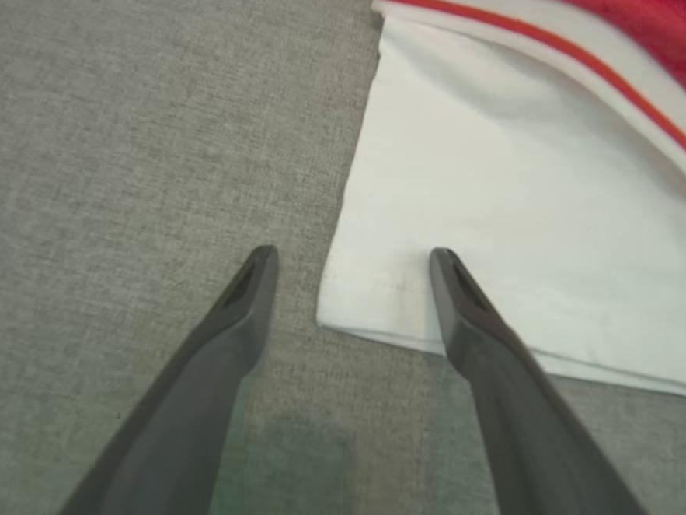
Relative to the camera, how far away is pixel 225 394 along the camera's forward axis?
2.95 inches

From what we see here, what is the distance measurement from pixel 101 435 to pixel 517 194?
130mm

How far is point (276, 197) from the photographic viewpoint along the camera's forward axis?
0.348ft

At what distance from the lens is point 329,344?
9.7 centimetres

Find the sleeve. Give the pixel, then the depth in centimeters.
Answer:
[530, 227], 11.6 centimeters

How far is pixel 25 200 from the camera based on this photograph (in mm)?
95

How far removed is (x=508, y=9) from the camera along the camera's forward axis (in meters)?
0.114

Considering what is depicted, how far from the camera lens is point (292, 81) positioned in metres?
0.120

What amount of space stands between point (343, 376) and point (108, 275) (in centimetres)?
6.4

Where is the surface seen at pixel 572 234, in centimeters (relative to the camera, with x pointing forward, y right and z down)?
(11.7, 7.1, -0.7)

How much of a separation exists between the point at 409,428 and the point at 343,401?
1.8cm

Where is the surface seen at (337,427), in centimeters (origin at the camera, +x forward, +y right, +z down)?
(9.3, -0.1, 4.1)

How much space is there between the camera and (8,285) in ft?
0.292

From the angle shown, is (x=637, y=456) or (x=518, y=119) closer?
(x=637, y=456)

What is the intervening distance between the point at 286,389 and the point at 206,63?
0.101 m

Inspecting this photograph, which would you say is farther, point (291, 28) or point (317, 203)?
point (291, 28)

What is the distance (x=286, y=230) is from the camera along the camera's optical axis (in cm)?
10.4
